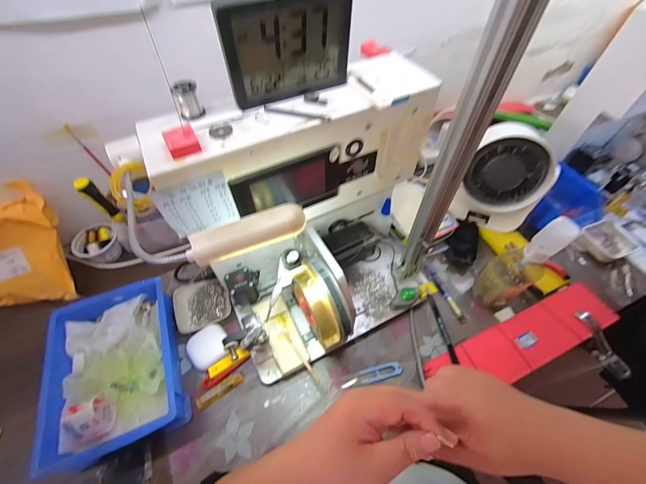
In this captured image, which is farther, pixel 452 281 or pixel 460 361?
pixel 452 281

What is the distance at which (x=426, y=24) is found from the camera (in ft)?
2.036

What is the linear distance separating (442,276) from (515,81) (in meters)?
0.763

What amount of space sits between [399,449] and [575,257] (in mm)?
601

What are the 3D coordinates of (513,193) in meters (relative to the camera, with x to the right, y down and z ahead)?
(0.377, -0.097, 0.593)

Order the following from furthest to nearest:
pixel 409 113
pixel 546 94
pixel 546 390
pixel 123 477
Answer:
pixel 546 94
pixel 546 390
pixel 123 477
pixel 409 113

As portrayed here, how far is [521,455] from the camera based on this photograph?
0.806 feet

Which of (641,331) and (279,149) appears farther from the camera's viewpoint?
(641,331)

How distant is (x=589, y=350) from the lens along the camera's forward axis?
0.510 meters

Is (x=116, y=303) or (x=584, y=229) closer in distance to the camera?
(x=116, y=303)

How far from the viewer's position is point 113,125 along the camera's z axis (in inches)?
20.04

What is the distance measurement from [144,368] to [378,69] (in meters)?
0.572

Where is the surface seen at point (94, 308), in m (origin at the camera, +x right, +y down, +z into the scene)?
(-0.406, 0.118, 0.510)

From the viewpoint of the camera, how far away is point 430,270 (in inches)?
23.76

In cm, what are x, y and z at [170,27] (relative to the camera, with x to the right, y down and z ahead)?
(-22.8, -32.0, 43.5)

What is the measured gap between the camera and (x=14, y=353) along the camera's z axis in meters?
0.569

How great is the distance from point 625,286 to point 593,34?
2.446 feet

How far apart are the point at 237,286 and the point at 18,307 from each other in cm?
51.8

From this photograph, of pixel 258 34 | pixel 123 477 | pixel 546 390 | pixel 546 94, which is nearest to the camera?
pixel 258 34

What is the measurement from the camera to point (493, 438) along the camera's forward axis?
0.249 metres

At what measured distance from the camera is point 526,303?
0.561 meters

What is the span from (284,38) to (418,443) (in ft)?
1.254

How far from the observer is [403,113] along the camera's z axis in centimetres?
36.6
